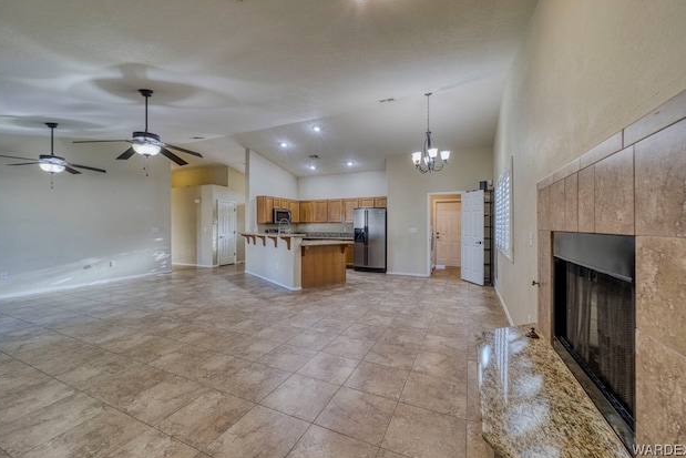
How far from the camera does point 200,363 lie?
257 centimetres

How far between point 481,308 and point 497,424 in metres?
3.52

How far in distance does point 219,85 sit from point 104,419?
3.26m

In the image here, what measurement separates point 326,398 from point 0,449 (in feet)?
6.30

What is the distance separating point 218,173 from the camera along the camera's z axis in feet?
29.8

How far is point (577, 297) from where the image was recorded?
157 cm

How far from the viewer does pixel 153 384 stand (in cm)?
224

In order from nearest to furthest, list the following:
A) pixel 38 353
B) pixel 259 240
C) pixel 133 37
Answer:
pixel 133 37, pixel 38 353, pixel 259 240

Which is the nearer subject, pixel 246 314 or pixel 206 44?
pixel 206 44

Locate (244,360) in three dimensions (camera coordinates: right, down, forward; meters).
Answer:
(-0.93, 1.25, 2.62)

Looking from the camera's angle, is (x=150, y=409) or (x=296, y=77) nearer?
(x=150, y=409)

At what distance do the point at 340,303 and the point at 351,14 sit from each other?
3.74 metres

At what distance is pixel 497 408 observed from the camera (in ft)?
3.84

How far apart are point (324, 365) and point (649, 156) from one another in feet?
8.18

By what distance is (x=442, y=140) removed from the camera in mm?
6051

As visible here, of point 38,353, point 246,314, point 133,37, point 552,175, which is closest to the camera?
point 552,175

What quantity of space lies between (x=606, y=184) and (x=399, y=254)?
6077mm

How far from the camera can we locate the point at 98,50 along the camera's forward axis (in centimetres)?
241

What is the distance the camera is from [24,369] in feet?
8.08

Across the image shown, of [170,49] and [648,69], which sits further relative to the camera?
[170,49]

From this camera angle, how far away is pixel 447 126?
17.9ft

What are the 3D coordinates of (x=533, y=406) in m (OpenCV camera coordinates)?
(0.79, 0.74, 1.17)

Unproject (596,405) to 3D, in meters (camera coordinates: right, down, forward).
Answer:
(1.05, 0.73, 1.17)
